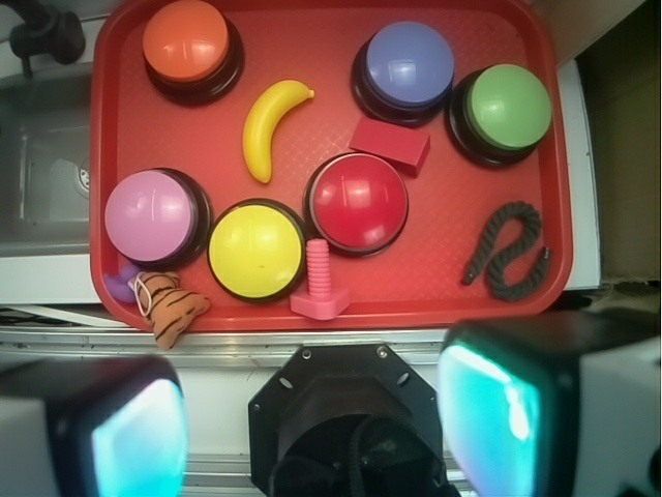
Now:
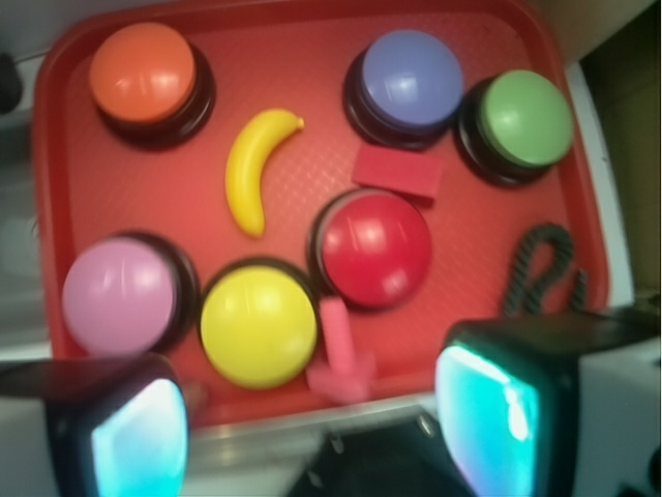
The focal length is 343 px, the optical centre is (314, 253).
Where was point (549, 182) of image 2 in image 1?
[528, 168]
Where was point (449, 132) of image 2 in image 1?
[441, 114]
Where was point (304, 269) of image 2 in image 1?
[300, 214]
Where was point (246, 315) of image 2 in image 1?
[247, 243]
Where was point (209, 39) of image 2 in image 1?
[243, 18]
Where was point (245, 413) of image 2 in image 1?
[238, 326]
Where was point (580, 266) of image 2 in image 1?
[546, 245]
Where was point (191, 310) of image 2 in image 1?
[204, 236]
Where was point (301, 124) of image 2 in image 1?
[311, 95]
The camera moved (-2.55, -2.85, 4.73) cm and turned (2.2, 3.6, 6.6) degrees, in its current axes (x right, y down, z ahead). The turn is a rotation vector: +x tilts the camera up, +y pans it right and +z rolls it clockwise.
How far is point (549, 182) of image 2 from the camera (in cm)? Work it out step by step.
Match in image 1: (528, 168)
Lens distortion: too large to triangulate
Depth ≈ 26.5 cm
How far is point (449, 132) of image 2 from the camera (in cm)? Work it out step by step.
Match in image 1: (441, 114)
Lens distortion: small
Corrected for the turn = (441, 114) rotated by (-2.2, -3.6, -6.6) degrees = (400, 120)
Parallax in x = 400 − 449 = -49 px
Pixels from centre = 400 − 314 = 86 px
Depth = (focal length × move right − pixels from centre × move ahead) / parallax = (343 × (-2.55) − 86 × 4.73) / (-49) = (-874.65 − 406.78) / (-49) = -1281.43 / (-49) = 26.2 cm
